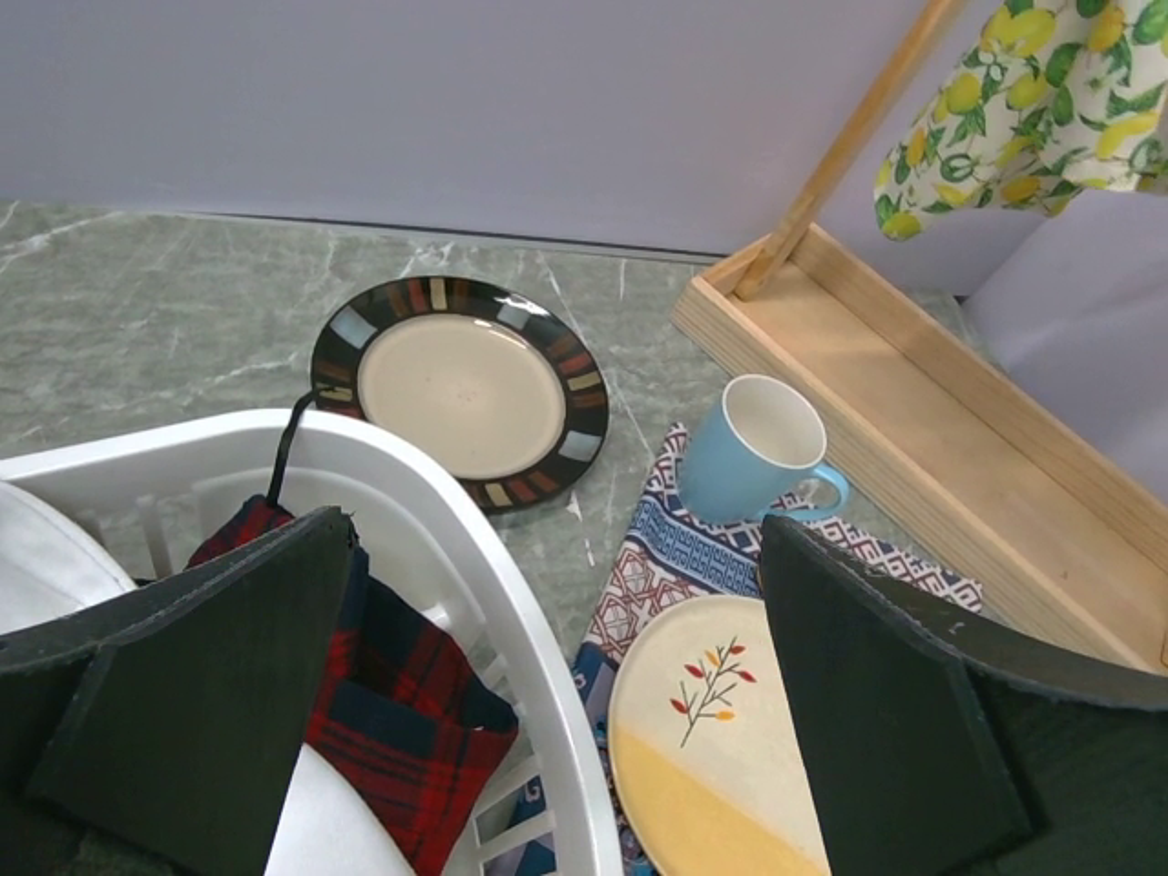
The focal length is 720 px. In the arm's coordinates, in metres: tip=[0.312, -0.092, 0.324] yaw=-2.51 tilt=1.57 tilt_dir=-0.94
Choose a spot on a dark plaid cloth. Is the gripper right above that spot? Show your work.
Dark plaid cloth: pixel (407, 721)
Going straight down, the gripper lands at: (433, 740)
Offset right in the image ≈ -0.011 m
Offset up in the image ≈ 0.005 m
Image right, in the arm's axes = (cos(yaw), sin(yaw)) = (cos(-2.51), sin(-2.51)) = (-0.807, -0.590)
Image up, in the arm's axes = (-sin(yaw), cos(yaw)) = (0.590, -0.807)
Move = offset right · image right + offset up · image up = -0.011 · (-0.807, -0.590) + 0.005 · (0.590, -0.807) = (0.012, 0.002) m
Target = tip + move = (0.312, -0.092) + (0.012, 0.002) = (0.324, -0.090) m
Length of the move = √(0.012² + 0.002²) = 0.012 m
Lined up (within 0.02 m)? 0.012 < 0.02, so yes
